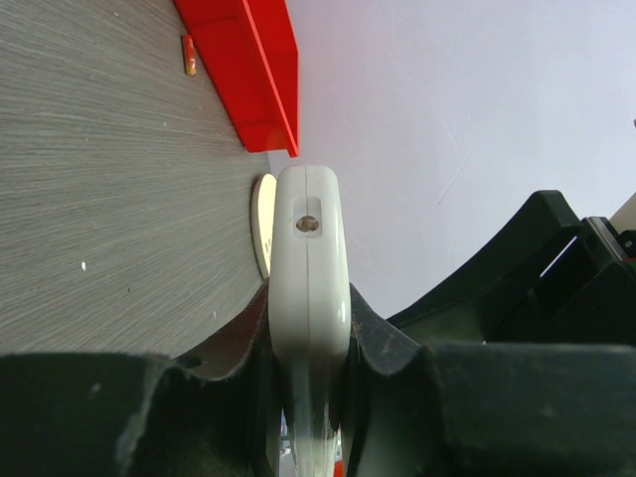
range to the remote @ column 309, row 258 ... 8.5 centimeters.
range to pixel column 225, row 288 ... 44.6 centimeters.
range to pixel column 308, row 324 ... 7.7 centimeters.
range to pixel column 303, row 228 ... 9.4 centimeters.
